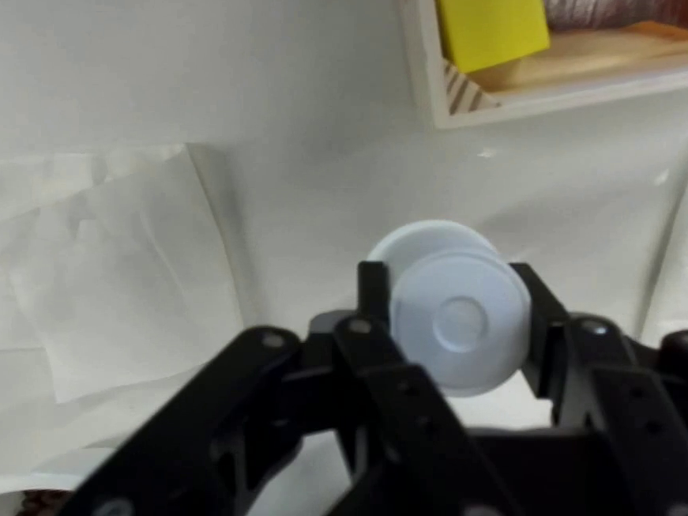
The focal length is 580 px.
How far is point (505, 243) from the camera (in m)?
0.23
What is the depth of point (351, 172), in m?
0.23
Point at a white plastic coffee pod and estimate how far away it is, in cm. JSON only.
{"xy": [460, 292], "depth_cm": 14.3}
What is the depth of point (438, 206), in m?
0.23
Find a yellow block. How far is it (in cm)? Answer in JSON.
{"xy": [491, 8], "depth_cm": 17.7}
